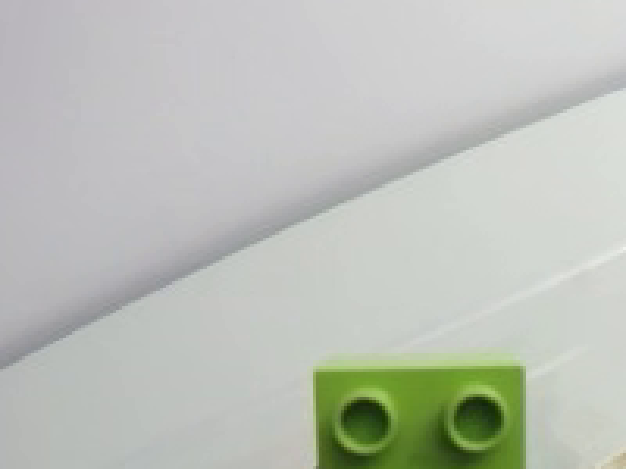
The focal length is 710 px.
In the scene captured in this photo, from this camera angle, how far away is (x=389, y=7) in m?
0.542

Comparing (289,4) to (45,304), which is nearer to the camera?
(289,4)

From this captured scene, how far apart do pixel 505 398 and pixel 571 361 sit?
7.89 inches

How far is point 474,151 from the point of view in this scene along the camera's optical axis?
2.099ft

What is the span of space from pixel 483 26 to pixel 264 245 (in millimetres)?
268

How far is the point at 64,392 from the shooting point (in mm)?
498

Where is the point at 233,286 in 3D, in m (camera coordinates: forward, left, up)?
(0.556, 0.063, -0.040)

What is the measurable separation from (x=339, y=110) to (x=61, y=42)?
0.236 m

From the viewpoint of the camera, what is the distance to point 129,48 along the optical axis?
467 millimetres

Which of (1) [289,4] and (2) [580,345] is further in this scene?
(1) [289,4]

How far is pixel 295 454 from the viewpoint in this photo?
25.2cm

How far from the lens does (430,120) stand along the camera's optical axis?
62.5cm

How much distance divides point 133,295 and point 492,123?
0.368 meters

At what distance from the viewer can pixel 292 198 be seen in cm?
60.4

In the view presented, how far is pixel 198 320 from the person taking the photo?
532mm

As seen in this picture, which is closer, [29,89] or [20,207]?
[29,89]

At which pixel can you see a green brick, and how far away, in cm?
(424, 458), 10.0 cm

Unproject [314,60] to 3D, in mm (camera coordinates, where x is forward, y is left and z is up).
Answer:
(540, 1, 135)
